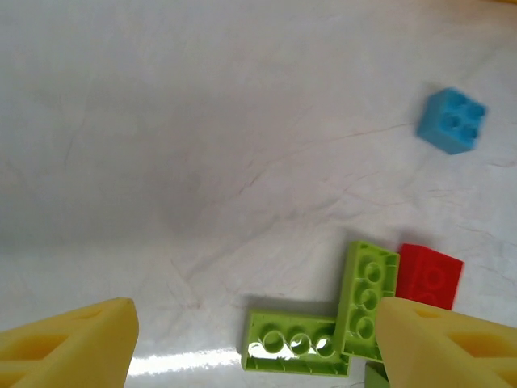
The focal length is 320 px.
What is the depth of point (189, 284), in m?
0.182
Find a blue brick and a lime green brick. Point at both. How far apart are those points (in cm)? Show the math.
Blue brick: pixel (451, 123), depth ≈ 20.2 cm
Lime green brick: pixel (372, 266), depth ≈ 19.3 cm
Offset across the image ≈ 10.5 cm
Depth offset = 20.2 - 19.3 = 0.9 cm
Total distance = √(offset across the image² + depth offset²) = √(10.5² + 0.9²) = 10.5 cm
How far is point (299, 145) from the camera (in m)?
0.200
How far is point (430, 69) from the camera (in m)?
0.223
